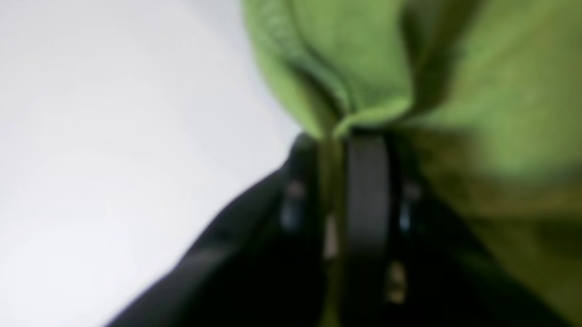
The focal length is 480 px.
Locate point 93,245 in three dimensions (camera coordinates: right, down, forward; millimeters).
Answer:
(-46, 20, 116)

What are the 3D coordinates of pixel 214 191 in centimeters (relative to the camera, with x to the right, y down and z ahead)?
(-1.7, 0.7, 11.4)

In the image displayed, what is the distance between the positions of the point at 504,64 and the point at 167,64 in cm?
7.6

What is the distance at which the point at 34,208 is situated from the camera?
117mm

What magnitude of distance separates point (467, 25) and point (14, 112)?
105mm

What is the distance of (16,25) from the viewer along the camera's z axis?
0.387ft

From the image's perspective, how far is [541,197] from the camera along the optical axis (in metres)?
0.100

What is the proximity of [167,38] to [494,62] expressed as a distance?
74mm

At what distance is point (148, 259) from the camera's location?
0.115 metres

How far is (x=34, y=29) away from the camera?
118 mm

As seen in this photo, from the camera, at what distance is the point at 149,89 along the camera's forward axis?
0.380 ft

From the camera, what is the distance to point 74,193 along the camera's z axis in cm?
11.6

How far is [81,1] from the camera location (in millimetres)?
117

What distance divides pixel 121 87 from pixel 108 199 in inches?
1.03

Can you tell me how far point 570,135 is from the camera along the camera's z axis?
0.099 metres

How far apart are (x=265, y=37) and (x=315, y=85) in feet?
0.048

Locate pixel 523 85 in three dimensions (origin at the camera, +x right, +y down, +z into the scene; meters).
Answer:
(0.051, -0.017, 0.101)
